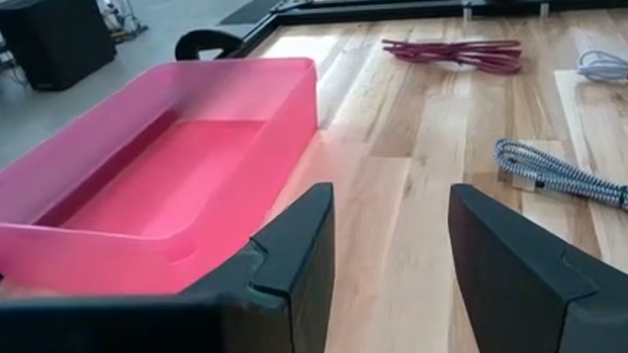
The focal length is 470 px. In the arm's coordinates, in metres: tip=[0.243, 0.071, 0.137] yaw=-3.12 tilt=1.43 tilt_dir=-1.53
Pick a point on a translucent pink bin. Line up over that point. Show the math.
Translucent pink bin: at (154, 175)
Where the gripper would land: below the image
Error right in the image ~ -0.222 m
Error up in the image ~ 0.267 m
Image right, in the arm's axes = (cos(yaw), sin(yaw)) = (cos(-3.12), sin(-3.12)) = (-1.000, -0.022)
Image up, in the arm's axes = (-sin(yaw), cos(yaw)) = (0.022, -1.000)
Move = error right * image right + error up * image up = -0.222 * (-1.000, -0.022) + 0.267 * (0.022, -1.000) = (0.228, -0.262) m
Goal = tip + move = (0.243, 0.071) + (0.228, -0.262) = (0.471, -0.191) m
Distance to move = sqrt(0.228**2 + (-0.262)**2) = 0.347 m
Lined up before moving (within 0.02 m)? 0.347 >= 0.02, so no
